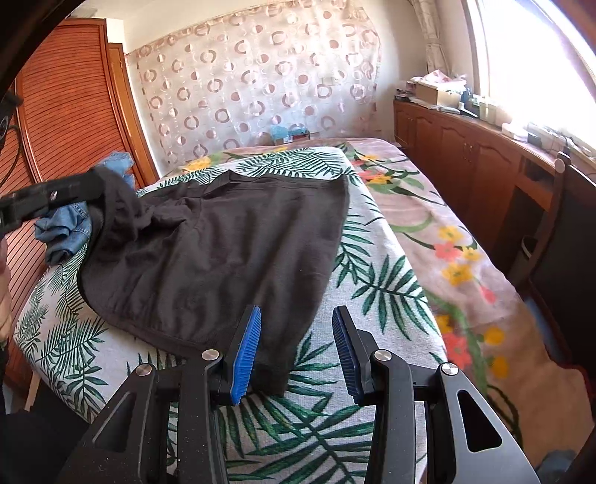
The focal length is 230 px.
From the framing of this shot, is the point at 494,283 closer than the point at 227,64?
Yes

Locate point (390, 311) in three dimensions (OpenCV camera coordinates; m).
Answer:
(0.064, 0.034, 0.146)

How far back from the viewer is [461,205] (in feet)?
3.646

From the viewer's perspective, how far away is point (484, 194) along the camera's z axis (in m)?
0.897

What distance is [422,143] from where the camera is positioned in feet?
4.538

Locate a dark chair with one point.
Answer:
[559, 238]

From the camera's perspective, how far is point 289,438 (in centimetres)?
9.9

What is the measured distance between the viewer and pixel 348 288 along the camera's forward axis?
165 millimetres

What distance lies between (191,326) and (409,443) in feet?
0.511

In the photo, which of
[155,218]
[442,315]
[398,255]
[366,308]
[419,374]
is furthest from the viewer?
[442,315]

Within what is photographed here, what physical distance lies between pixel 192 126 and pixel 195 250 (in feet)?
7.096

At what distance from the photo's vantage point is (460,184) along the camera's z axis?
108.7cm

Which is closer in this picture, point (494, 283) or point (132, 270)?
point (132, 270)

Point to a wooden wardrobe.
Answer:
(67, 123)

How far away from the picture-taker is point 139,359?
145 millimetres

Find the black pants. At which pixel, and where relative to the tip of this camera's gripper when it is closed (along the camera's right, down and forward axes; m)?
[224, 261], offset (-0.063, -0.035, 0.078)

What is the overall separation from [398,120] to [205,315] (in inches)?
84.08

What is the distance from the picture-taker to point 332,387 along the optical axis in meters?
0.117

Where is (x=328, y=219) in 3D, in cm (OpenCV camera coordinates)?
(3.5, -4.0, 23.1)

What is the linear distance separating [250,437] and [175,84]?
2.425 meters
